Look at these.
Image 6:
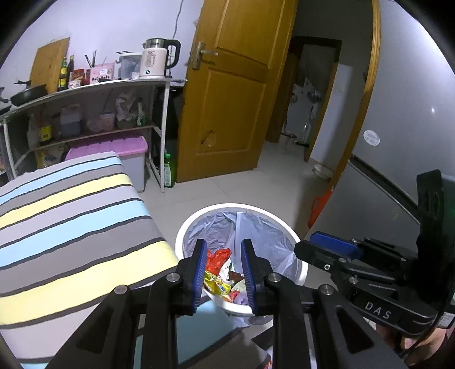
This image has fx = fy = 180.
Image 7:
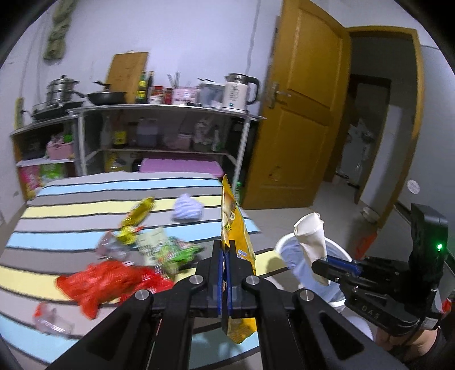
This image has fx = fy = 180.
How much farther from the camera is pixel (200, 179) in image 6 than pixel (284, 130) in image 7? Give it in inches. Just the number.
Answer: 8.8
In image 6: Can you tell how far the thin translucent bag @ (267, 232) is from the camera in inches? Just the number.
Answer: 15.4
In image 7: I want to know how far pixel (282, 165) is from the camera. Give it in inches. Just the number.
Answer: 50.6
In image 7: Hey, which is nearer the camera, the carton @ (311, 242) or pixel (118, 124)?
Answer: carton @ (311, 242)
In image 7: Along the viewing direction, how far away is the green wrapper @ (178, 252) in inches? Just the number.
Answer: 8.9
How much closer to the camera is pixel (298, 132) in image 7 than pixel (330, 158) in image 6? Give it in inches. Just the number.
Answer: 34.9
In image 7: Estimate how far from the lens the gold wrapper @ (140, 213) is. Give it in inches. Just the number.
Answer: 12.3
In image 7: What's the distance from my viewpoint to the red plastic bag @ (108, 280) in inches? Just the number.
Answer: 6.1
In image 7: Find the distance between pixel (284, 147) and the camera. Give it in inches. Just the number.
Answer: 47.5
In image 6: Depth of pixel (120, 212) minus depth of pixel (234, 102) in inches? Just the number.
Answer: -34.0
